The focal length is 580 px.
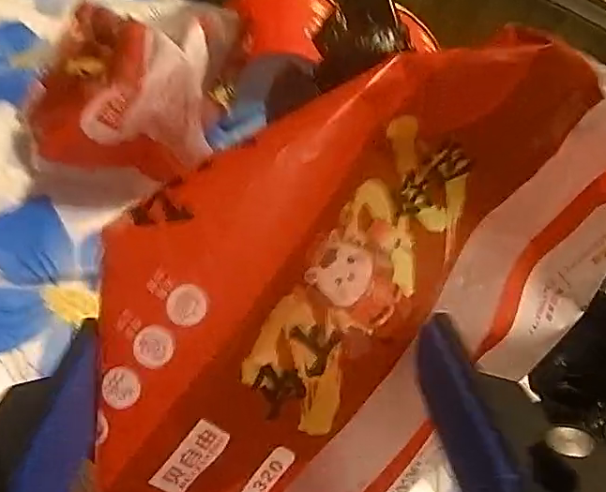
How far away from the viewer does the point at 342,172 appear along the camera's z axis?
12.2 cm

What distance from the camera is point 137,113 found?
190 millimetres

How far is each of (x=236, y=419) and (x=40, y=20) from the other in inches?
12.34

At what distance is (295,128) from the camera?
0.121m

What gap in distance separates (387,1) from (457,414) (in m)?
0.143

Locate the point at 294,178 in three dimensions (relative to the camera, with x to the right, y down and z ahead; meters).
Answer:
(-0.002, -0.014, 0.117)

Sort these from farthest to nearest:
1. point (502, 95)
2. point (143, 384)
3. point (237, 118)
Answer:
1. point (237, 118)
2. point (502, 95)
3. point (143, 384)

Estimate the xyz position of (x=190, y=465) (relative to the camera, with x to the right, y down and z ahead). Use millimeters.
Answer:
(-22, 44, 108)

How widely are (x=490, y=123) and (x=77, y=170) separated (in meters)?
0.156

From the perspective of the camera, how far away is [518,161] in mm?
133

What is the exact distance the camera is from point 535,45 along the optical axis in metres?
0.122

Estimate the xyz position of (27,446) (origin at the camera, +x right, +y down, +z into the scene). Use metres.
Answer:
(-0.039, 0.030, 0.073)

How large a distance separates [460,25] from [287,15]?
69.2cm

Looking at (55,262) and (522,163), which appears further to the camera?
(55,262)

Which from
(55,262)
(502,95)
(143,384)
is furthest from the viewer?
(55,262)

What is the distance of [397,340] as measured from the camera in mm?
126

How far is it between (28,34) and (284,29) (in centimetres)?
15.4

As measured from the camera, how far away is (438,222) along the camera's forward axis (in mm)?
136

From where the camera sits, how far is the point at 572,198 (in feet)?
0.452

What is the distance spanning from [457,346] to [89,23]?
0.191 metres

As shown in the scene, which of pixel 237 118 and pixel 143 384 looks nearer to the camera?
pixel 143 384

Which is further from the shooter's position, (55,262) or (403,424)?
(55,262)

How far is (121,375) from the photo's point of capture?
10.3 cm
